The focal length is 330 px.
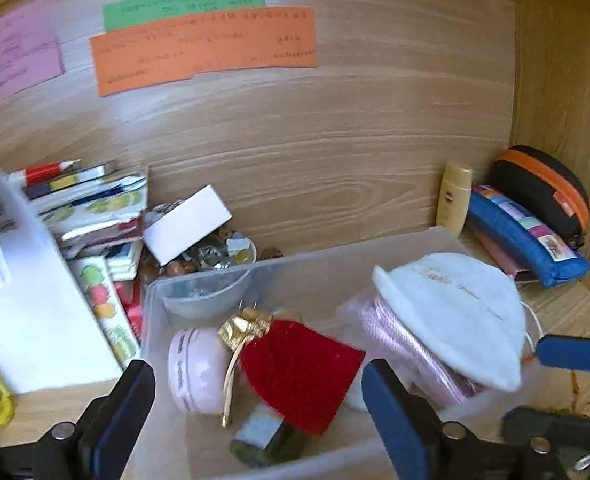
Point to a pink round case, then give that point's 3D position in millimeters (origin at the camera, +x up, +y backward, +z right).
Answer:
[195, 370], at (-78, -179, -59)

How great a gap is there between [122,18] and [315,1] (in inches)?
7.08

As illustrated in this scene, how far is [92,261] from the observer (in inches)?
8.02

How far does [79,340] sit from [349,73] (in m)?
0.355

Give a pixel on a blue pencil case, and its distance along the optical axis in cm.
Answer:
[526, 237], 30.5 cm

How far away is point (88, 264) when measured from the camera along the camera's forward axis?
0.203 m

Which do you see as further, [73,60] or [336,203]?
[336,203]

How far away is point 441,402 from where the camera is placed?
0.539 ft

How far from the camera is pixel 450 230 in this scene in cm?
39.9

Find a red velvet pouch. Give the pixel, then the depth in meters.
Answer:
[297, 370], 0.183 meters

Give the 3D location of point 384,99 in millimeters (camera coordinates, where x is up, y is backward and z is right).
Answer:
(159, -336, 102)

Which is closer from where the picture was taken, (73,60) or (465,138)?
(73,60)

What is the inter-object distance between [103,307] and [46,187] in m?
0.116

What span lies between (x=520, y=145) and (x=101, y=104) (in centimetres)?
49.8

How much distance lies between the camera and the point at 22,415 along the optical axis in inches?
7.28

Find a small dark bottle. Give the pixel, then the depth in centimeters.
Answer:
(268,440), 15.4 centimeters

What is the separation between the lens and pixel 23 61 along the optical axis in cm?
19.0

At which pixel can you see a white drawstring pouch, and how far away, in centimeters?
(457, 318), 17.6 centimeters

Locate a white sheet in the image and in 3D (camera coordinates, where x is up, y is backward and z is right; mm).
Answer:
[35,318], at (-54, -186, -195)

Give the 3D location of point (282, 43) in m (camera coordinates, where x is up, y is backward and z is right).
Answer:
(0.189, -0.275, -0.007)

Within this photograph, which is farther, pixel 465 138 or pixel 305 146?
pixel 465 138

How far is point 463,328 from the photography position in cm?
17.1

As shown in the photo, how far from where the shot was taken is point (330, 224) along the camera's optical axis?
0.388 m
